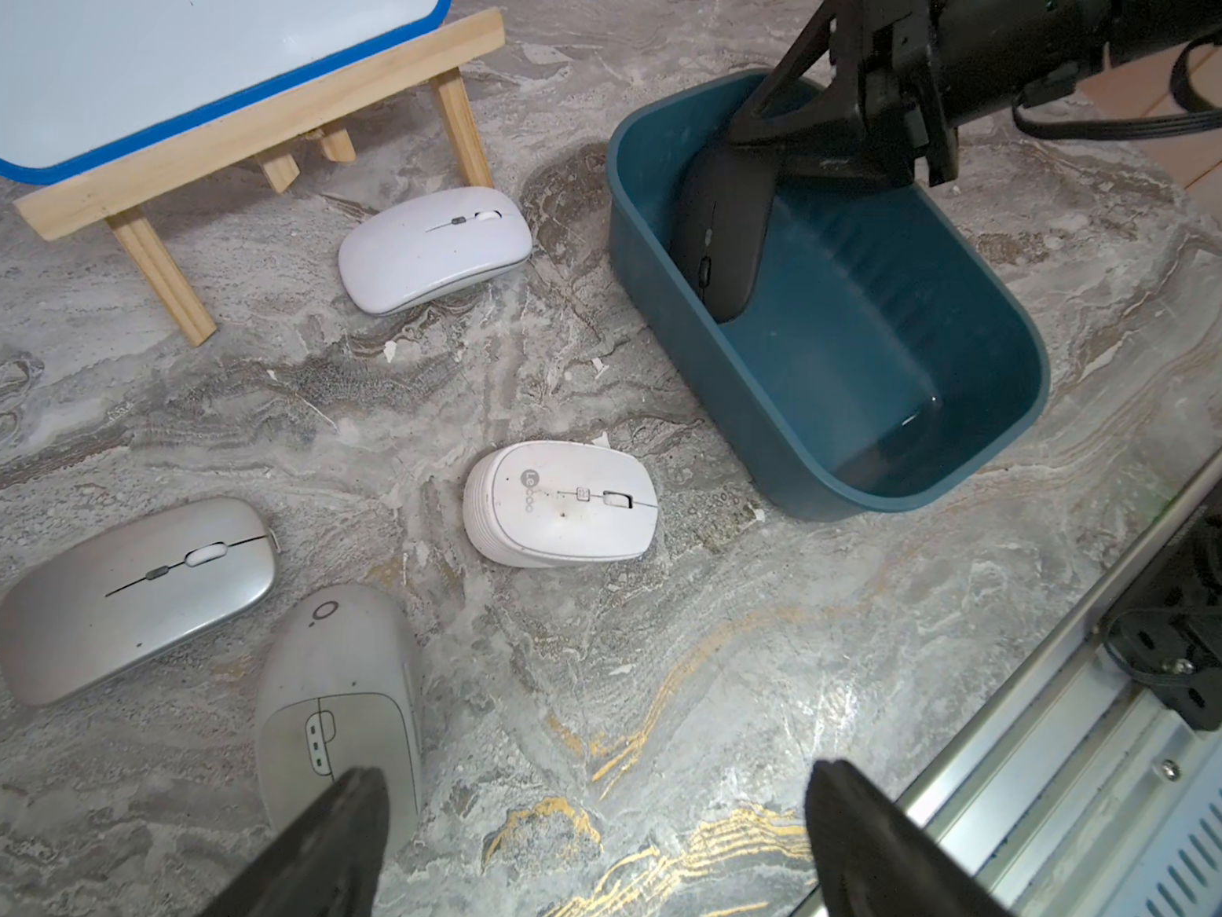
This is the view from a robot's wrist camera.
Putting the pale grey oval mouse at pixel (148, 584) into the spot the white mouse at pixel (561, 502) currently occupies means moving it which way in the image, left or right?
Right.

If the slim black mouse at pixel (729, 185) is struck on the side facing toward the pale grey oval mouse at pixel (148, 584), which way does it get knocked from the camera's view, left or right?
Right.

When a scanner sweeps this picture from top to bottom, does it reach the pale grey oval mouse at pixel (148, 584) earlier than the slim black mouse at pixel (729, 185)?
No.

